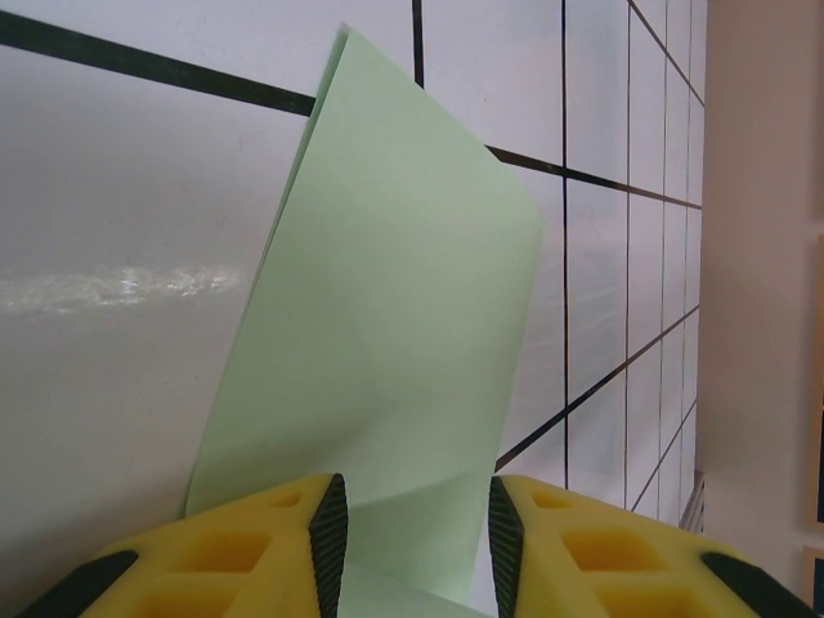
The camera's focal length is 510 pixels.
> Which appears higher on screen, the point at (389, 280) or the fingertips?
the point at (389, 280)
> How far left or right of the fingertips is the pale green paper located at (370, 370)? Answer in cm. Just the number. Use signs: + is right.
-1
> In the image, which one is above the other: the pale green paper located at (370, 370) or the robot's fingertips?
the pale green paper located at (370, 370)
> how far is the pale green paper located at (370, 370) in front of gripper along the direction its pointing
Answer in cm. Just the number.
3
